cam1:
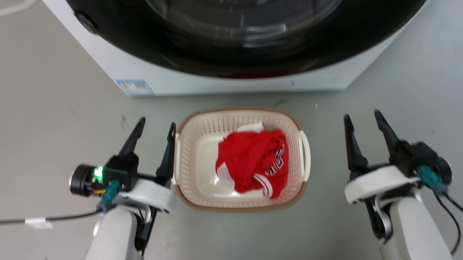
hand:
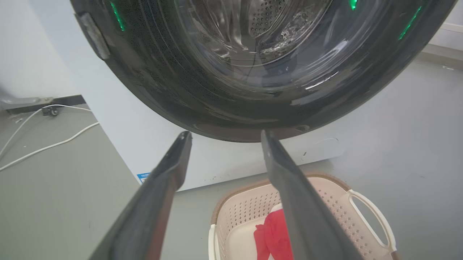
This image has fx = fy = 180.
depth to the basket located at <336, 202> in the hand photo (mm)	398
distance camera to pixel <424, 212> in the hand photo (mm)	456
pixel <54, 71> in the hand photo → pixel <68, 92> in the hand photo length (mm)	113
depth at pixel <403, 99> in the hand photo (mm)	853
